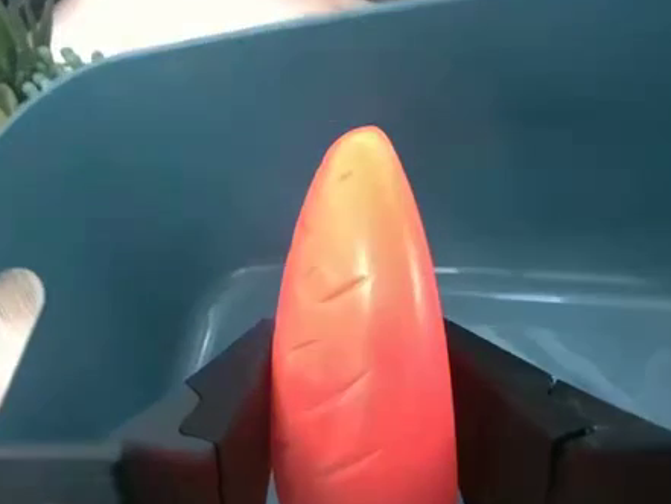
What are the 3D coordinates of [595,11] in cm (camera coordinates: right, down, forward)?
(5.5, -5.1, 10.7)

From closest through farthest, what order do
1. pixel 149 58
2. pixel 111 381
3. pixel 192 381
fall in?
pixel 192 381 → pixel 149 58 → pixel 111 381

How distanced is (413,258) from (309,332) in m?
0.020

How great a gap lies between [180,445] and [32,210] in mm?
142

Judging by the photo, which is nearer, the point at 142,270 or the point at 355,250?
the point at 355,250

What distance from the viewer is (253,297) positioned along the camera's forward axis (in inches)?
9.13

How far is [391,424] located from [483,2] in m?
0.092

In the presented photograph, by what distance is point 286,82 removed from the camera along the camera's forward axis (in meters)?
0.143

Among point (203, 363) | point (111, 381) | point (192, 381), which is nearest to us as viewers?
point (192, 381)

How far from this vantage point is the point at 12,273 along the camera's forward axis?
0.530 feet

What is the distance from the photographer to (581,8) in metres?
0.107

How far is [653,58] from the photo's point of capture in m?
0.113

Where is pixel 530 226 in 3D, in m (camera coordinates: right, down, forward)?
(0.067, -0.009, 0.175)

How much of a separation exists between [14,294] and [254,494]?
0.948 ft

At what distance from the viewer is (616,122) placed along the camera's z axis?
13.0 centimetres

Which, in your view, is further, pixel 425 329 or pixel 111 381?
pixel 111 381

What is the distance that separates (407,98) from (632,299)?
11.2cm

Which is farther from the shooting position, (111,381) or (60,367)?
(111,381)

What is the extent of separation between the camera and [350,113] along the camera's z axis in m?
0.147

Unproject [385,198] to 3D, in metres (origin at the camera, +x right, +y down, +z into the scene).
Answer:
(0.008, -0.009, 0.082)

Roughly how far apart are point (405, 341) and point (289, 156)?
0.108 metres

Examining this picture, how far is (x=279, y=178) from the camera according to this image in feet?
0.588

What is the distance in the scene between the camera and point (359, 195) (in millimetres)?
83
